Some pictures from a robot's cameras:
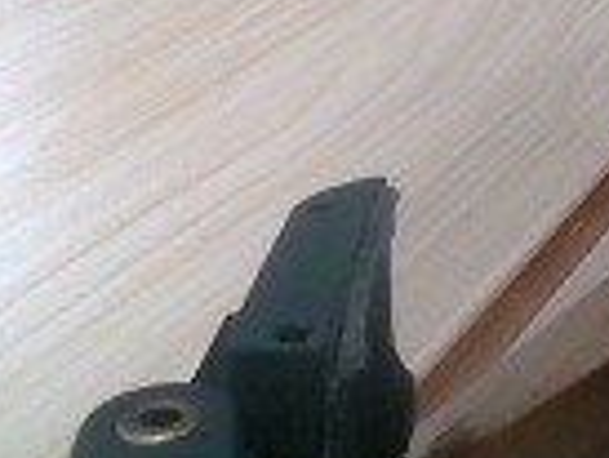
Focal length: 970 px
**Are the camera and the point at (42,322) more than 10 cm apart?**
yes

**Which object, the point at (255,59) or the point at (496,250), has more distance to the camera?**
Checking the point at (255,59) against the point at (496,250), the farther from the camera turns out to be the point at (255,59).

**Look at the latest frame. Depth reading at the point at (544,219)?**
Along the camera's viewing axis, the point at (544,219) is 31.8 cm out.

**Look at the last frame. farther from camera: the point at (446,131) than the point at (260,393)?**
yes

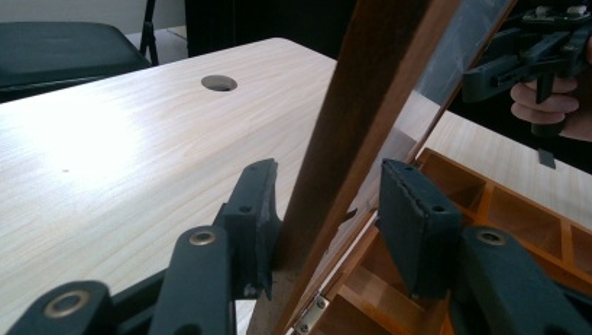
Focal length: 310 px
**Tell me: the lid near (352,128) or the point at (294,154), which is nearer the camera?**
Between the lid near (352,128) and the point at (294,154), the one closer to the camera is the lid near (352,128).

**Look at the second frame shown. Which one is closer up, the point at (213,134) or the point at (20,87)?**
Between the point at (20,87) and the point at (213,134), the nearer to the camera turns out to be the point at (213,134).

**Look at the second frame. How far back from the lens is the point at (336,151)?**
The image puts the point at (336,151) at a depth of 5.9 cm.

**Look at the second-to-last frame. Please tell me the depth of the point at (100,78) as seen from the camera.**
The z-distance from the camera to the point at (100,78) is 37.6 cm.

